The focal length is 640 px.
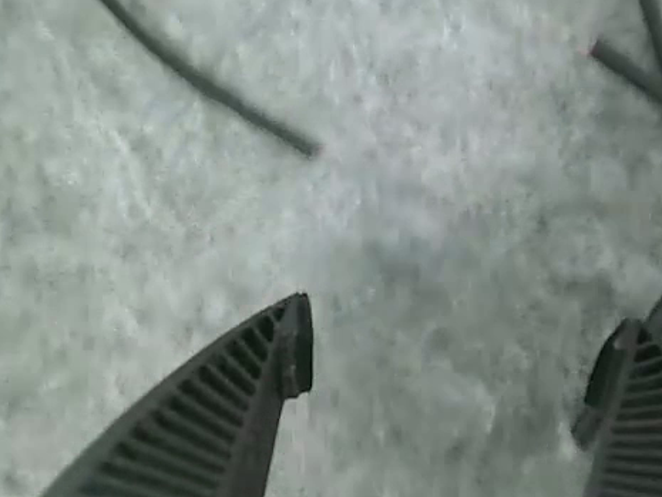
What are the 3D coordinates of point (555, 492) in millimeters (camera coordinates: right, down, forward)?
(49, 53, 142)

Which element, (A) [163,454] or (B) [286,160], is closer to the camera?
(A) [163,454]

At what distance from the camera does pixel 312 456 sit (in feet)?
0.49

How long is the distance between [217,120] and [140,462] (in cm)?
9.2

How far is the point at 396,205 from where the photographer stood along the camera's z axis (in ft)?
0.50

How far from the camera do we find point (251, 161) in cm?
15.7

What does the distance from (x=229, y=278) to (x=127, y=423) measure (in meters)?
0.06

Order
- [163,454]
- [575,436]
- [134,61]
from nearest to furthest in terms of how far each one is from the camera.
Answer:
[163,454] → [575,436] → [134,61]

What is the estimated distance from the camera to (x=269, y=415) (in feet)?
0.36

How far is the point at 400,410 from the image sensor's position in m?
0.15

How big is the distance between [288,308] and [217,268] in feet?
0.12

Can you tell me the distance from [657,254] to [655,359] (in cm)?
4.7

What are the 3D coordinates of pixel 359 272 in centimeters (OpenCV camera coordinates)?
(0.7, 0.6, 15.2)

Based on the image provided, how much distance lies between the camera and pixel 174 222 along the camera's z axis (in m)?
0.16

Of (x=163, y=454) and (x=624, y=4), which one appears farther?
(x=624, y=4)

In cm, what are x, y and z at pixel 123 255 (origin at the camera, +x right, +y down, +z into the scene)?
(-5.0, 0.2, 15.8)

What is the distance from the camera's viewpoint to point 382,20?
0.520 feet

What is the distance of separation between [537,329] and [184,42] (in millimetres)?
111

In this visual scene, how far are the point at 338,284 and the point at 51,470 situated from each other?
7.8 centimetres

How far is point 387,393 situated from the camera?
14.8 cm

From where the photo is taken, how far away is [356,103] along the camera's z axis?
15.7cm

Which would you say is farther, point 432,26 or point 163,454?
point 432,26

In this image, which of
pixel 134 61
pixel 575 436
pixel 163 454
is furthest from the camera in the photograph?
pixel 134 61
